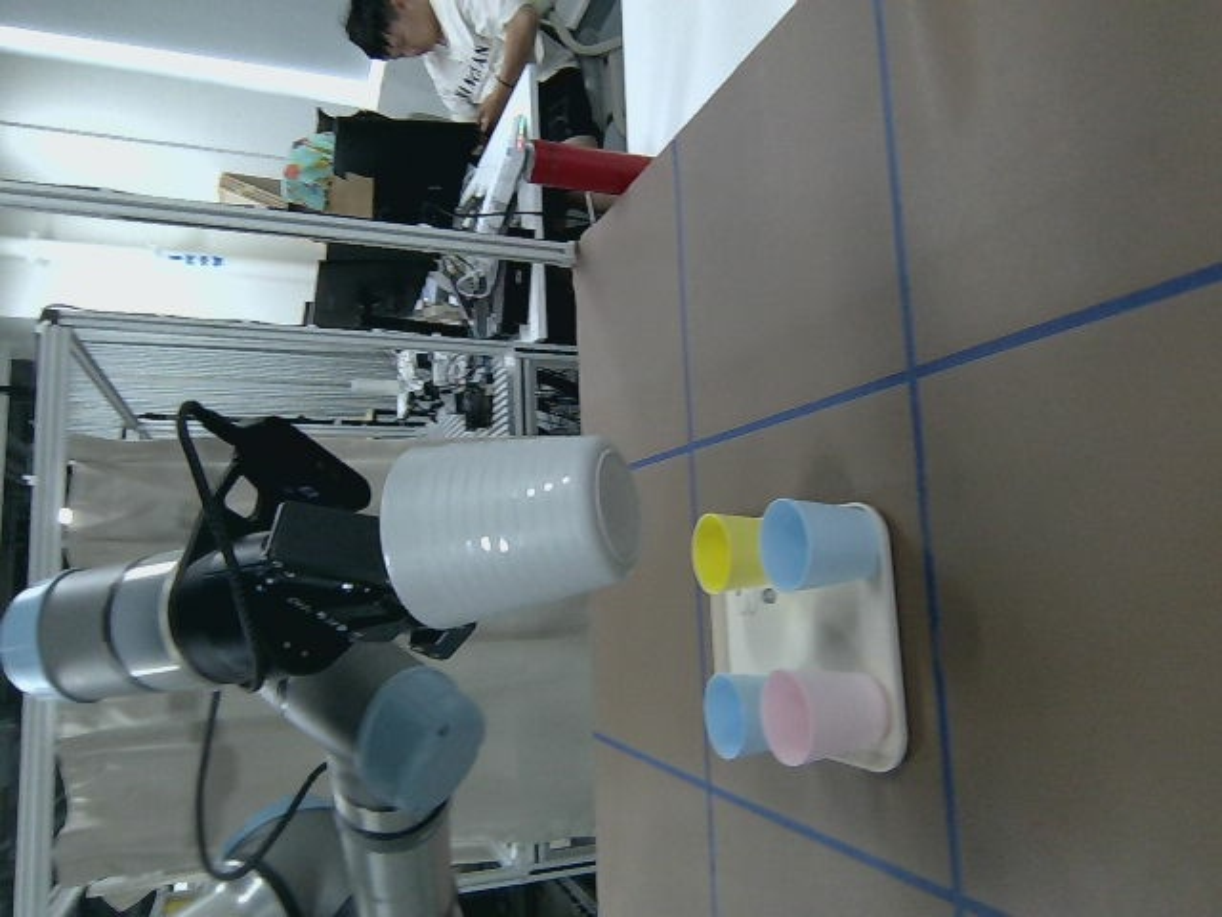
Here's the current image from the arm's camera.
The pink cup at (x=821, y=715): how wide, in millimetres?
About 66 mm across.
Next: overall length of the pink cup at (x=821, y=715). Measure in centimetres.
My estimate is 10.1 cm.
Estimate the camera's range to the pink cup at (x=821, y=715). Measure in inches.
26.9 in.
